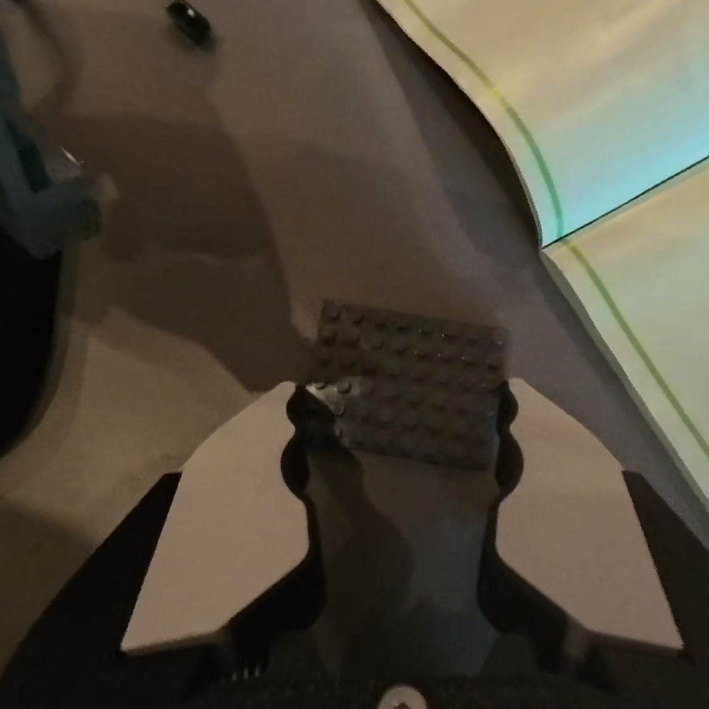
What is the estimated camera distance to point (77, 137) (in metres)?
0.189

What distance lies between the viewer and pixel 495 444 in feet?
0.442

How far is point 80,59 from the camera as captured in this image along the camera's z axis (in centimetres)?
19.9

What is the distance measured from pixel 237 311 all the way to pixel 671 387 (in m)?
0.150

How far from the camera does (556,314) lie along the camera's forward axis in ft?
0.478

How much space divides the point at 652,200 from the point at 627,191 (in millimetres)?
10

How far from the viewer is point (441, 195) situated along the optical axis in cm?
16.4

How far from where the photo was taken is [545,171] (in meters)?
0.142

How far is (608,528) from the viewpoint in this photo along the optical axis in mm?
69

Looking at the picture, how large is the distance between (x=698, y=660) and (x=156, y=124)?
22.1 centimetres

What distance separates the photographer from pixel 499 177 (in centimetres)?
16.3

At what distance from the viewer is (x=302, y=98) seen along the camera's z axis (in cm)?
18.2

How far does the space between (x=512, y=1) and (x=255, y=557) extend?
20.2 cm

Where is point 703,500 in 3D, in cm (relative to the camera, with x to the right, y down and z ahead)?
(11.3, 4.7, 12.0)

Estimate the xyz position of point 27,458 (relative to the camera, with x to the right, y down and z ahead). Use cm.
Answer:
(-10.6, 3.7, 15.4)

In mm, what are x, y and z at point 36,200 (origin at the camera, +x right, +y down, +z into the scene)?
(-51, -24, 82)
